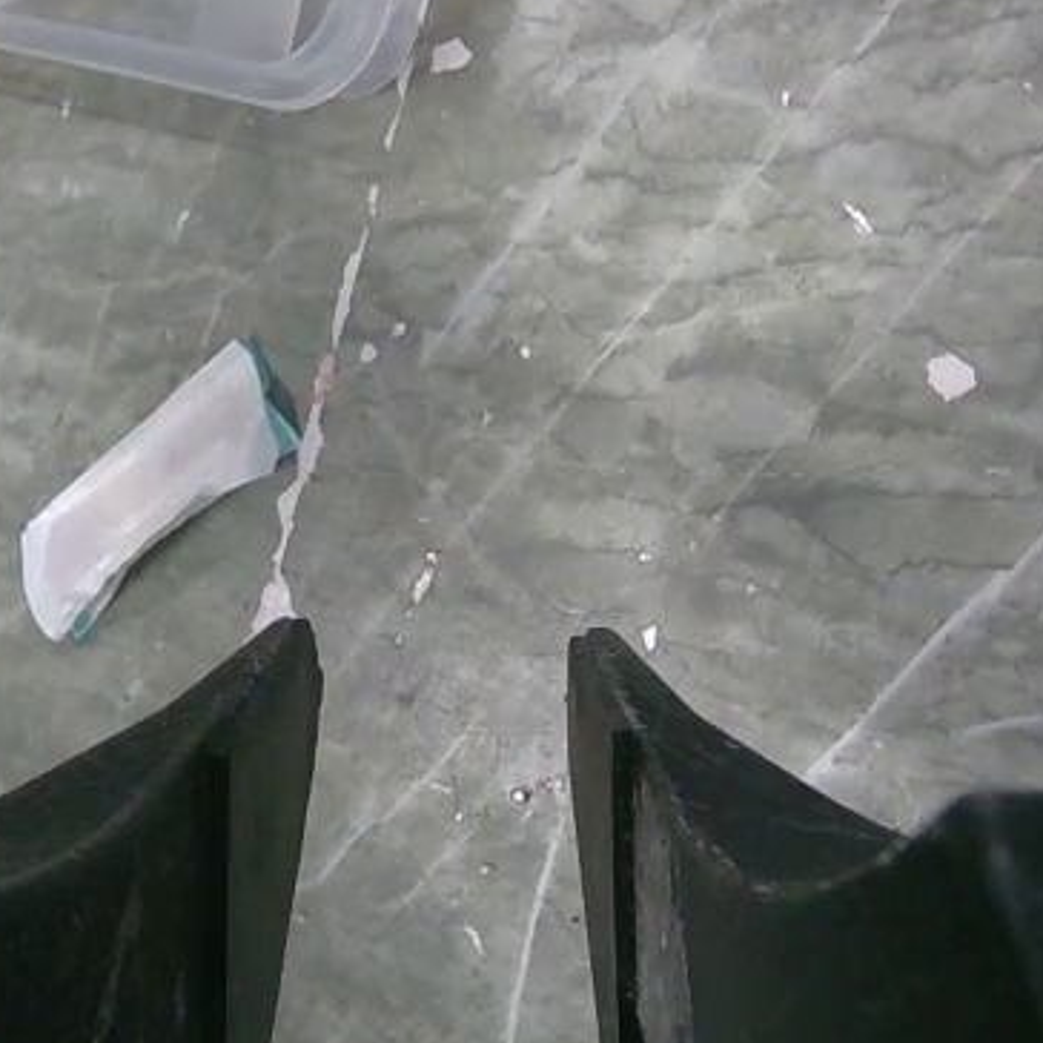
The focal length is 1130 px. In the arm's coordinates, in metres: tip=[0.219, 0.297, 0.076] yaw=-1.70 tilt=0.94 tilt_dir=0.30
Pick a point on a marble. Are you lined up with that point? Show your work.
Marble: at (823, 110)
Spot straight below the gripper: (645, 586)
Gap right in the image ≈ 0.031 m
Gap up in the image ≈ 0.082 m
Image right, in the arm's axes = (cos(yaw), sin(yaw)) = (cos(-1.70), sin(-1.70)) = (-0.129, -0.992)
Image up, in the arm's axes = (-sin(yaw), cos(yaw)) = (0.992, -0.129)
Move = gap right * image right + gap up * image up = 0.031 * (-0.129, -0.992) + 0.082 * (0.992, -0.129) = (0.077, -0.041) m
Goal = tip + move = (0.219, 0.297) + (0.077, -0.041) = (0.296, 0.256) m
Distance to move = sqrt(0.077^2 + (-0.041)^2) = 0.087 m
Lined up (within 0.02 m)? 0.087 >= 0.02, so no
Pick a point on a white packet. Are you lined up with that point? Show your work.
White packet: at (224, 431)
Spot straight below the gripper: (645, 586)
Gap right in the image ≈ -0.090 m
Gap up in the image ≈ 0.029 m
Image right, in the arm's axes = (cos(yaw), sin(yaw)) = (cos(-1.70), sin(-1.70)) = (-0.129, -0.992)
Image up, in the arm's axes = (-sin(yaw), cos(yaw)) = (0.992, -0.129)
Move = gap right * image right + gap up * image up = -0.090 * (-0.129, -0.992) + 0.029 * (0.992, -0.129) = (0.040, 0.086) m
Goal = tip + move = (0.219, 0.297) + (0.040, 0.086) = (0.259, 0.383) m
Distance to move = sqrt(0.040^2 + 0.086^2) = 0.095 m
Lined up (within 0.02 m)? 0.095 >= 0.02, so no
